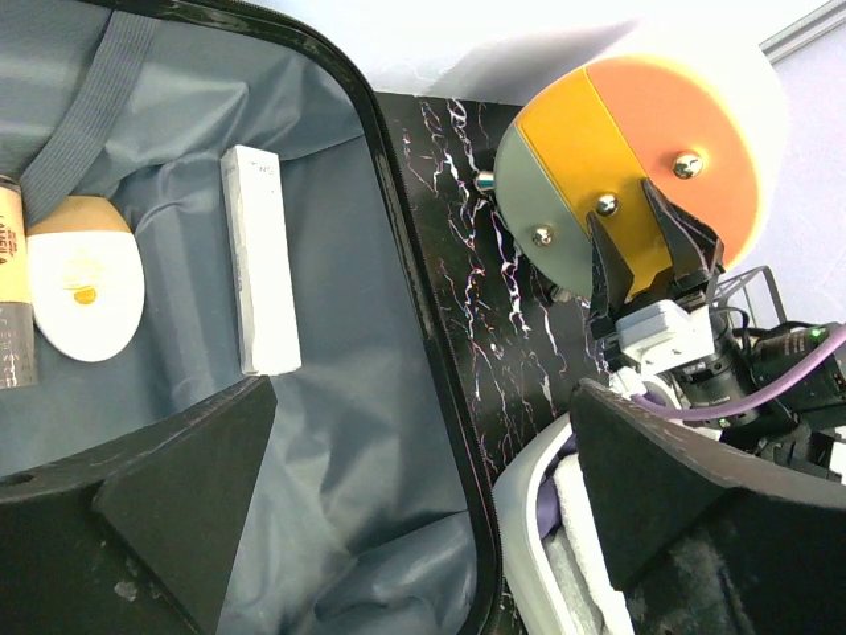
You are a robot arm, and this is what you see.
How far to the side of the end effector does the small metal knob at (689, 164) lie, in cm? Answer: right by 21.0
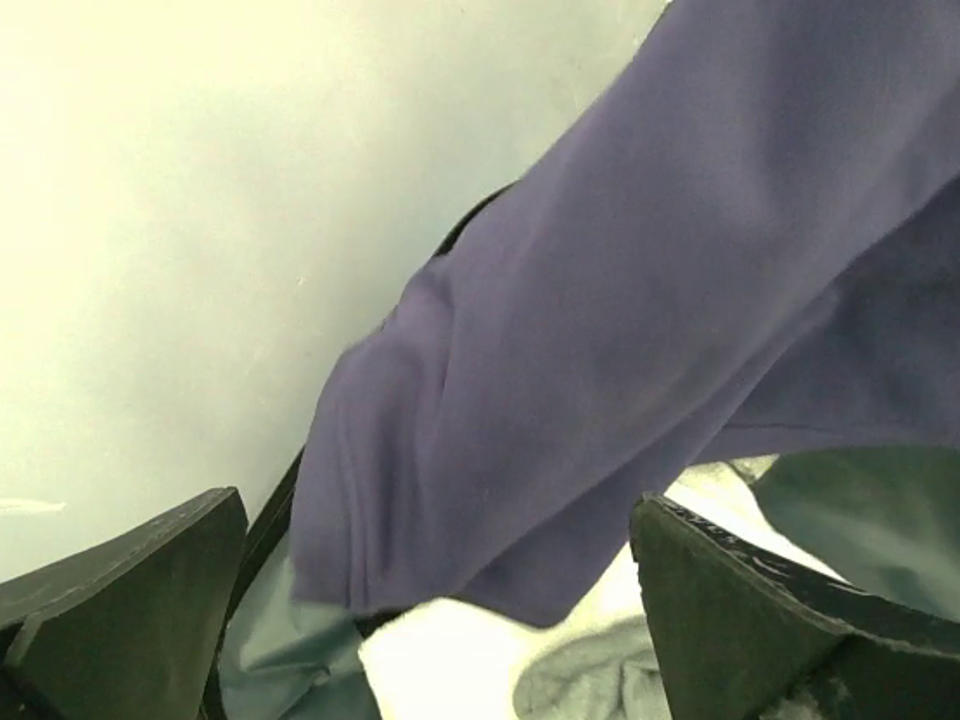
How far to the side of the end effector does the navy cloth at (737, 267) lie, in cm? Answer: right by 7.2
